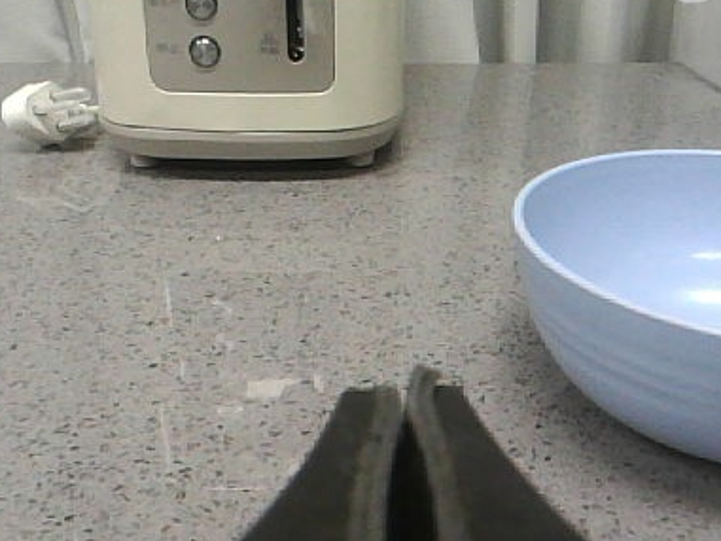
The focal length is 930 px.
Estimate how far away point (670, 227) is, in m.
0.319
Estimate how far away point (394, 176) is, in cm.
45.4
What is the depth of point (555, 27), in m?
0.709
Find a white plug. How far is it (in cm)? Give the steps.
Location: (46, 114)
Edge pixels: (50, 82), (50, 144)
Apparent size = 144 - 82 = 62 px
True size ~ 3.3 cm
Depth = focal length * true size / apparent size = 930 * 3.3 / 62 = 49.5 cm
